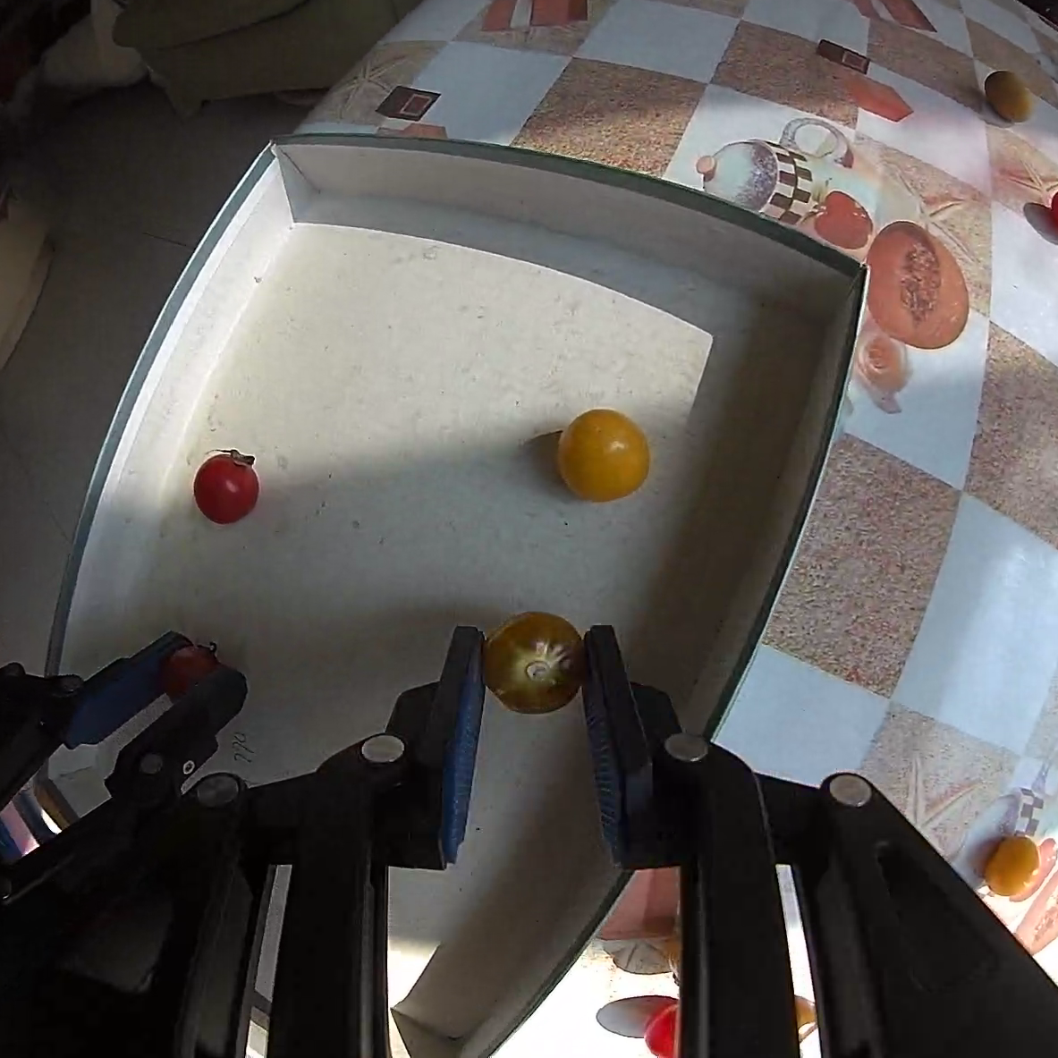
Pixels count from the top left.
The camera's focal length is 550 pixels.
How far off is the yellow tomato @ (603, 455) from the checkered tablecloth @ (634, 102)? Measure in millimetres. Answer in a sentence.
The yellow tomato @ (603, 455) lies at a distance from the checkered tablecloth @ (634, 102) of about 157 millimetres.
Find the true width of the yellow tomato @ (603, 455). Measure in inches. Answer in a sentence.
The real width of the yellow tomato @ (603, 455) is roughly 0.9 inches.
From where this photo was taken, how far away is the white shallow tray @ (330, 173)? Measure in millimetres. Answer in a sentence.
The z-distance from the camera to the white shallow tray @ (330, 173) is 175 millimetres.
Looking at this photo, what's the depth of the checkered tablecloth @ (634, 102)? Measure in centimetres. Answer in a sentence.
From where the picture was taken, the checkered tablecloth @ (634, 102) is about 17.4 centimetres away.
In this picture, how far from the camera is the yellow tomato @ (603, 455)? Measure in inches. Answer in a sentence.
Along the camera's viewing axis, the yellow tomato @ (603, 455) is 5.2 inches out.
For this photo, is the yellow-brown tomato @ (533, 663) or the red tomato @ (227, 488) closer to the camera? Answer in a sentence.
Comparing how far the yellow-brown tomato @ (533, 663) and the red tomato @ (227, 488) are from the camera, the nearer is the yellow-brown tomato.
